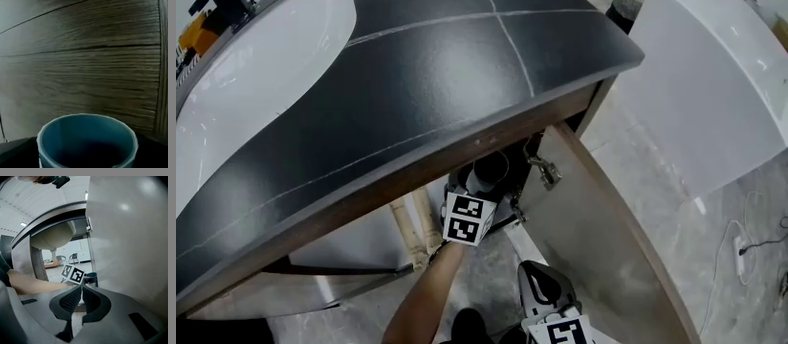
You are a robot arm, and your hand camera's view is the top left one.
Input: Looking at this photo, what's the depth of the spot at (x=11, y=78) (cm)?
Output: 23.0
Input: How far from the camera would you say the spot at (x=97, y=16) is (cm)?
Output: 11.9
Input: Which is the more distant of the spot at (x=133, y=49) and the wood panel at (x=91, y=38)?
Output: wood panel at (x=91, y=38)
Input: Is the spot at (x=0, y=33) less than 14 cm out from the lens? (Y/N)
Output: N
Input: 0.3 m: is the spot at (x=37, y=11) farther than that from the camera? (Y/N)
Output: N
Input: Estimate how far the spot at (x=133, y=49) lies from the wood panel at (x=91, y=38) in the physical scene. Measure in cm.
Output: 4.8
